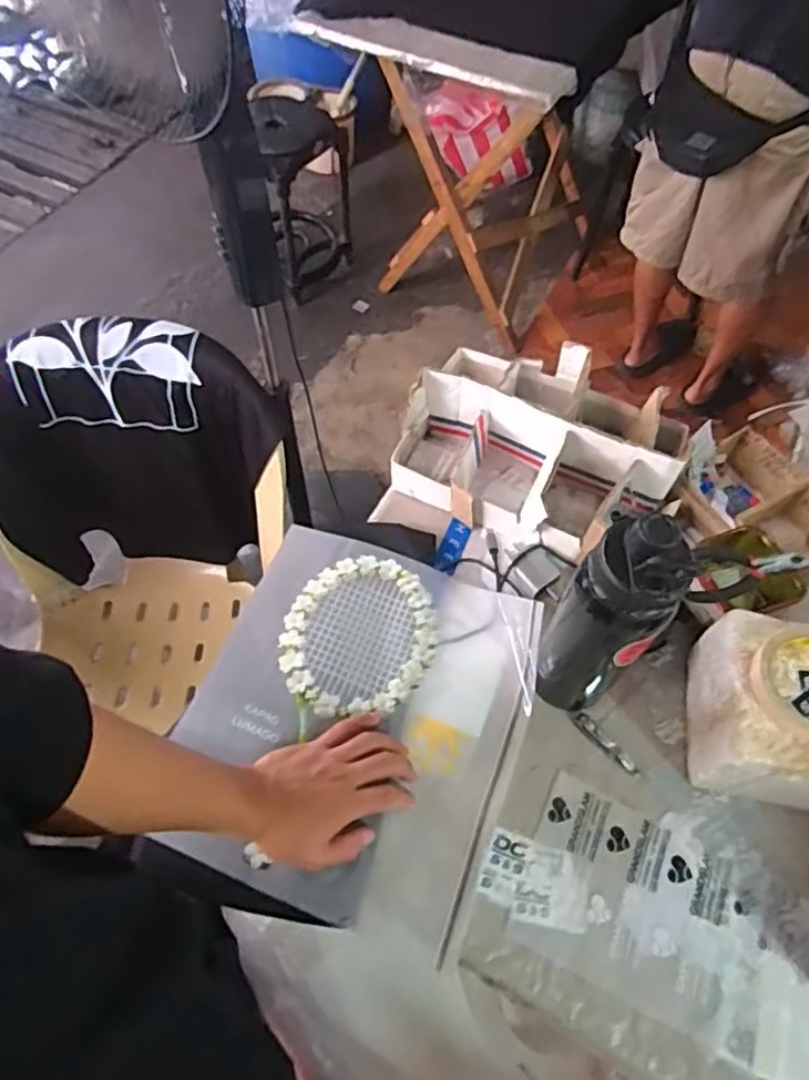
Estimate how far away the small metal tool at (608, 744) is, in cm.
64.5
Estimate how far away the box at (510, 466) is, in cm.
76.2
